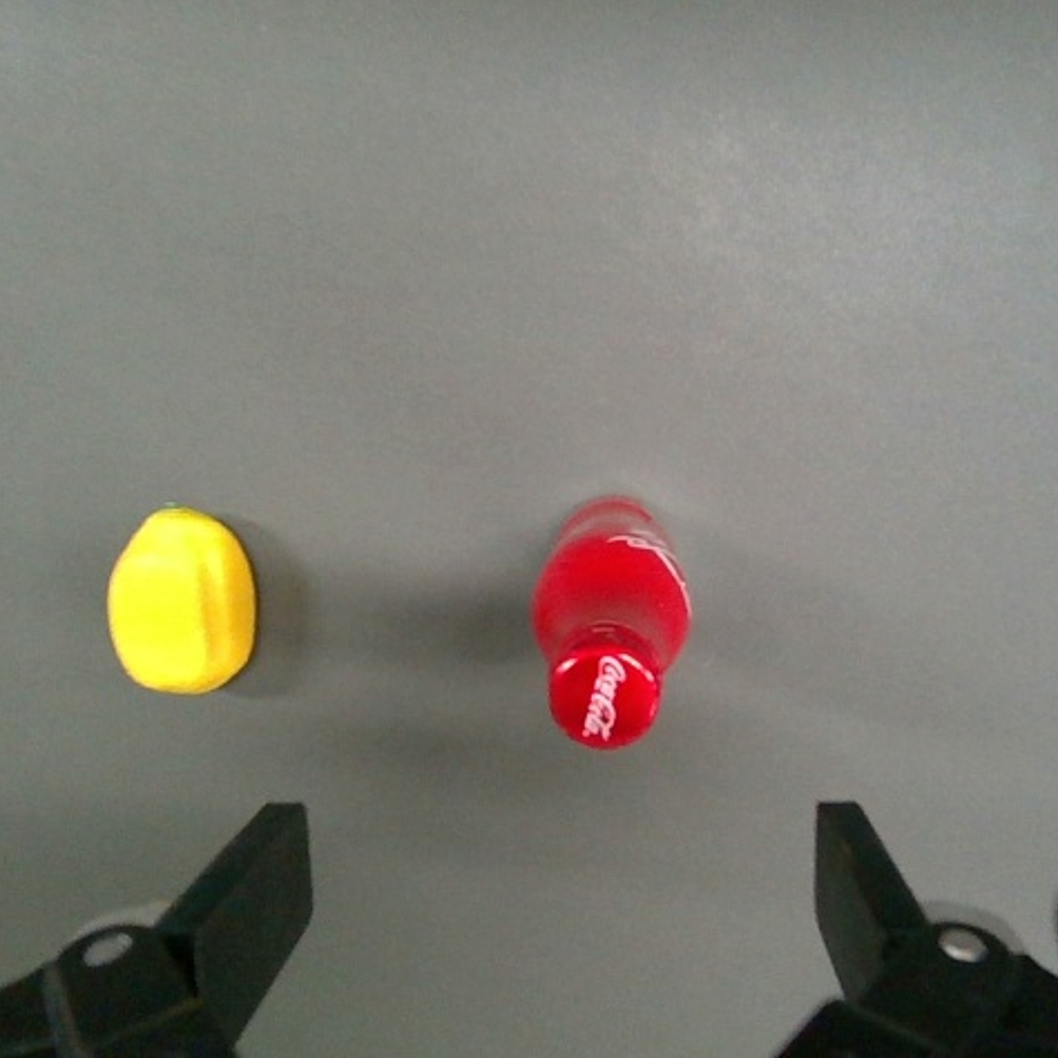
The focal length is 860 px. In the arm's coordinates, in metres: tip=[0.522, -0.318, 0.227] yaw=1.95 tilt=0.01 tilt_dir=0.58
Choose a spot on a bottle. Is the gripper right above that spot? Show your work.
Bottle: at (608, 601)
Going straight down, the gripper lands at: (565, 722)
Offset right in the picture ≈ 0.011 m
Offset up in the picture ≈ 0.022 m
Picture right, in the arm's axes = (cos(yaw), sin(yaw)) = (cos(1.95), sin(1.95)) = (-0.370, 0.929)
Picture up, in the arm's axes = (-sin(yaw), cos(yaw)) = (-0.929, -0.370)
Move = offset right · picture right + offset up · picture up = 0.011 · (-0.370, 0.929) + 0.022 · (-0.929, -0.370) = (-0.025, 0.002) m
New position = tip + move = (0.522, -0.318) + (-0.025, 0.002) = (0.497, -0.316) m
Length of the move = √((-0.025)² + 0.002²) = 0.025 m
Lined up (within 0.02 m)? 0.025 ≥ 0.02, so no
